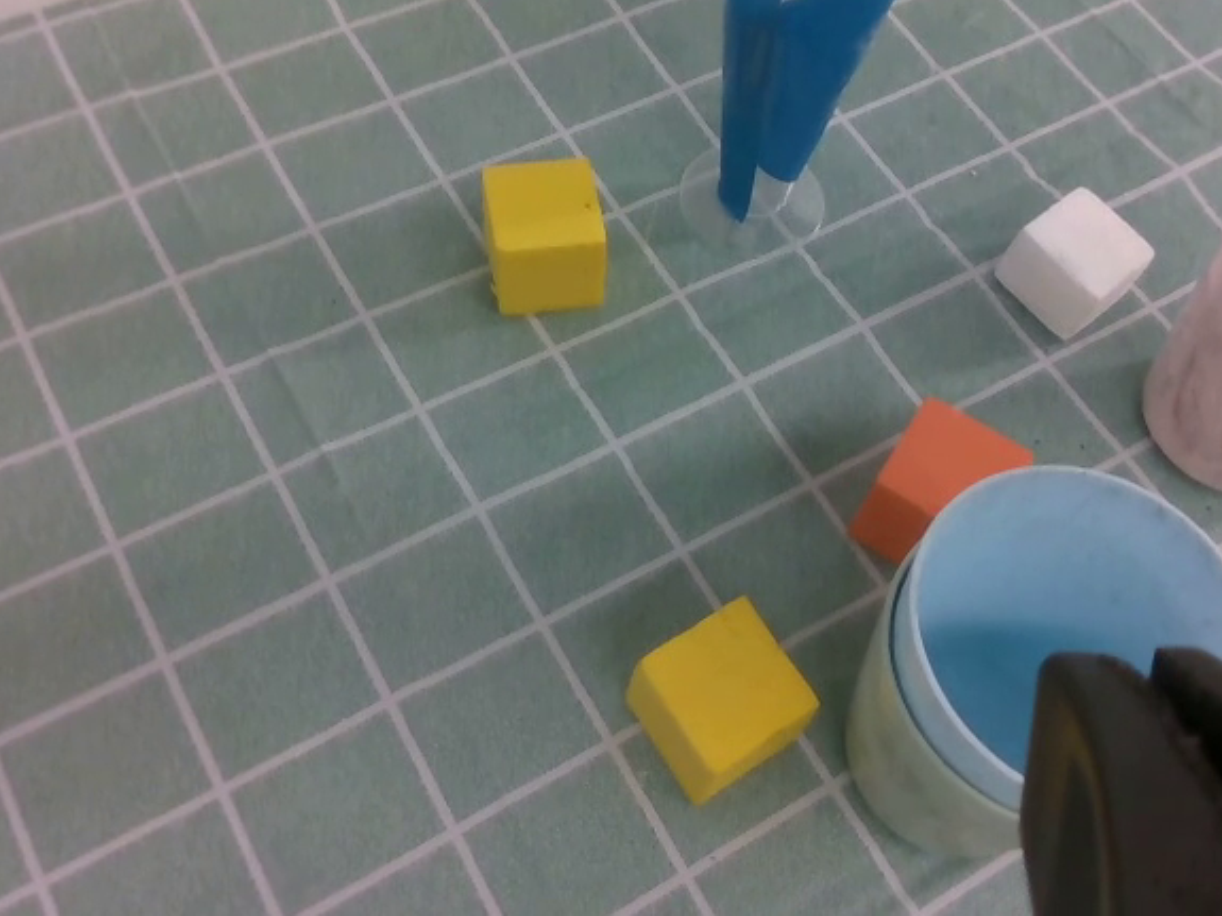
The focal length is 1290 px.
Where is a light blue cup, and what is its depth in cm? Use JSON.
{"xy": [1067, 611], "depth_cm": 31.8}
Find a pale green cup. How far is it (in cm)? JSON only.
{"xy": [897, 747], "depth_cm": 31.7}
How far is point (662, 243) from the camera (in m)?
0.48
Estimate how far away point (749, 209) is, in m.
0.48
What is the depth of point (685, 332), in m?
0.46
